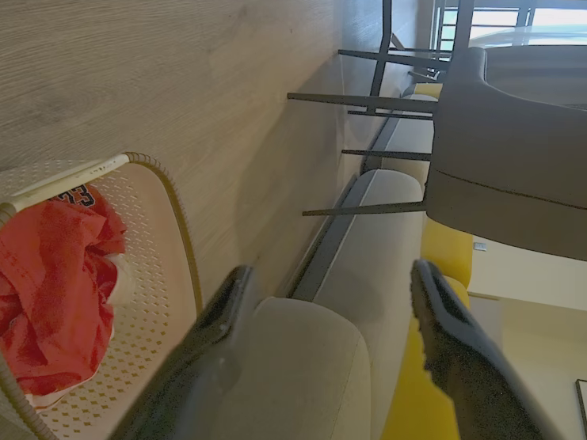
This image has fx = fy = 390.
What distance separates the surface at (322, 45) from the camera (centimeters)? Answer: About 126.5cm.
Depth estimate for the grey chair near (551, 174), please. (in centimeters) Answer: About 85.2cm.
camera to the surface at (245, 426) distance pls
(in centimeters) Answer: About 58.9cm.
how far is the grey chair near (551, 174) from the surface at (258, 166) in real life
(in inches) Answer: About 28.0in.
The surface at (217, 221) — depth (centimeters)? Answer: About 83.7cm.
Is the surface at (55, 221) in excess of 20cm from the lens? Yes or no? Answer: Yes.
